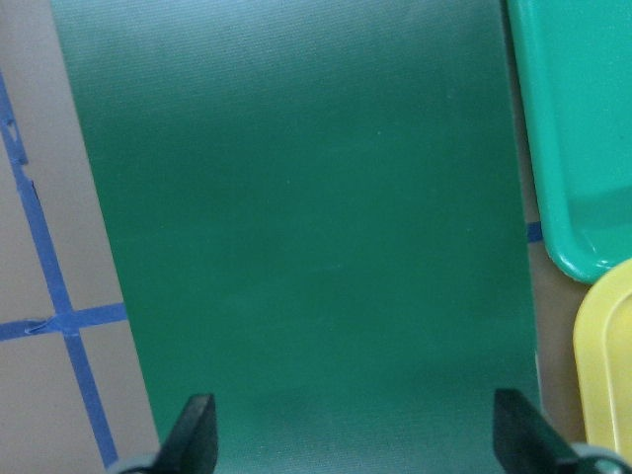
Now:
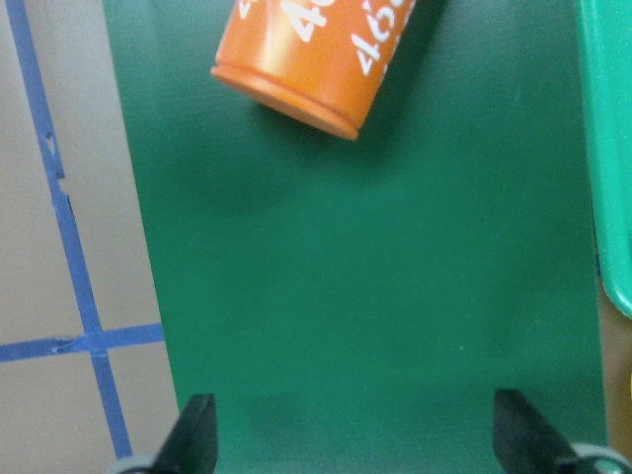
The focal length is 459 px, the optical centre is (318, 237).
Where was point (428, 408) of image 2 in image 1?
[377, 364]
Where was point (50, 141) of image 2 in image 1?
[12, 128]
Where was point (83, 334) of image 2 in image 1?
[54, 314]
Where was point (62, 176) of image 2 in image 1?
[26, 162]
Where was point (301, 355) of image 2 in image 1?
[260, 322]
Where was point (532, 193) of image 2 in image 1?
[464, 165]
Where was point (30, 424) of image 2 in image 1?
[7, 404]
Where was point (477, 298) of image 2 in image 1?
[417, 263]
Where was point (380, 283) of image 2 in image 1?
[330, 253]
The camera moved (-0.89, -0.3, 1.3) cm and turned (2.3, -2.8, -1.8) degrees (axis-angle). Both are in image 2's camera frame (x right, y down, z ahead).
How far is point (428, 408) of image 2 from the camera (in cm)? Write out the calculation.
In image 1: (377, 364)
Lens distortion: small
Corrected for the turn = (377, 364) rotated by (-2.3, 2.8, 1.8) degrees = (396, 387)
Shift in x = 396 - 428 = -32 px
Pixels from centre = 396 - 318 = 78 px
Depth = (focal length * move right - pixels from centre * move ahead) / shift = (459 * (-0.89) - 78 * 1.3) / (-32) = (-408.51 - 101.4) / (-32) = -509.91 / (-32) = 15.9 cm
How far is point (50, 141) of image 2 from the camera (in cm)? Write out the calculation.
In image 1: (12, 128)
Lens distortion: small
Corrected for the turn = (12, 128) rotated by (-2.3, 2.8, 1.8) degrees = (49, 141)
Shift in x = 49 - 50 = -1 px, too small to triangulate
Depth by eye: about 23.7 cm
